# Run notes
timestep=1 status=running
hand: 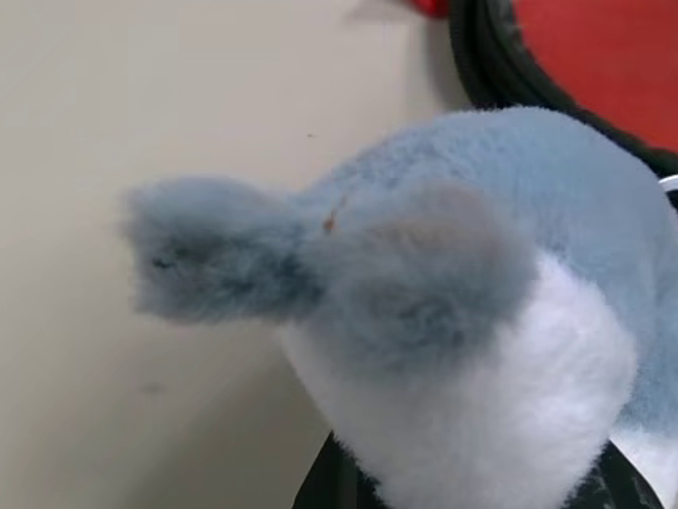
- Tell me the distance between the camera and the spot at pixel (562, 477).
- 5.9 cm
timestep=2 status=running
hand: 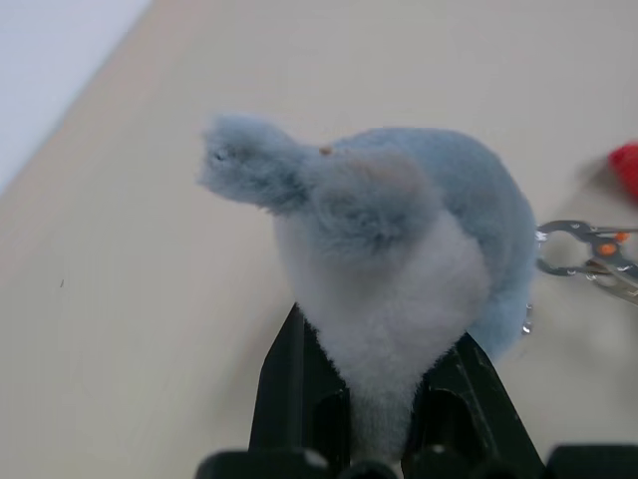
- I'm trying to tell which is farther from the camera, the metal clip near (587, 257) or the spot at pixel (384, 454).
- the metal clip near (587, 257)
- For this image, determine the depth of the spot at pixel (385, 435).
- 6.5 cm
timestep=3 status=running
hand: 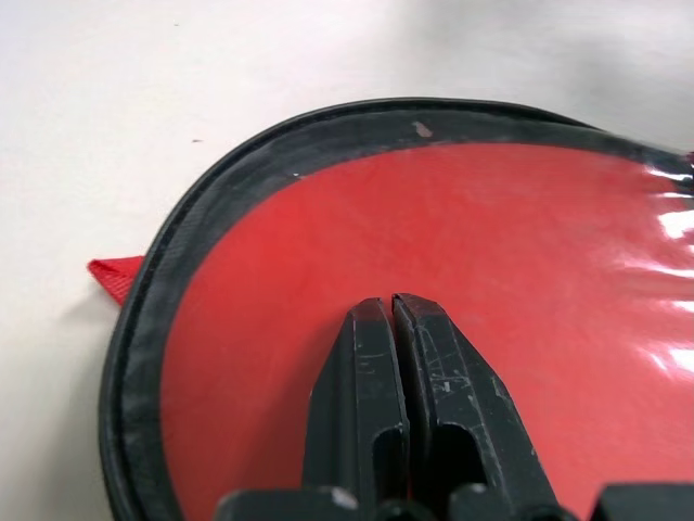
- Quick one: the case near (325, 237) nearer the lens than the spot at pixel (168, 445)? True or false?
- false
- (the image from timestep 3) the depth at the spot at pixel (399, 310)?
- 9.1 cm
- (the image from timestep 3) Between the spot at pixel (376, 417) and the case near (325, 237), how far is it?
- 6.5 cm
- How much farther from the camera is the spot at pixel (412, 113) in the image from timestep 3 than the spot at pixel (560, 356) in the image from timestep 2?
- 3.9 cm
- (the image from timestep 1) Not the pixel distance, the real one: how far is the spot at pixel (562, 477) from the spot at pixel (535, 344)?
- 1.4 cm
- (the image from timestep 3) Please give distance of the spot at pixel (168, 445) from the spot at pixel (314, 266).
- 5.3 cm
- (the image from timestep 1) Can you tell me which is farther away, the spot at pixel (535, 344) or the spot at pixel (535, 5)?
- the spot at pixel (535, 5)
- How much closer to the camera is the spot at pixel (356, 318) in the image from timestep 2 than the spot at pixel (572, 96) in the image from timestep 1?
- 7.8 cm
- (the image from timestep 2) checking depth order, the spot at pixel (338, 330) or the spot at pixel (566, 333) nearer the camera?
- the spot at pixel (338, 330)
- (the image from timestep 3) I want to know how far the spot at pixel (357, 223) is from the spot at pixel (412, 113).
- 5.2 cm
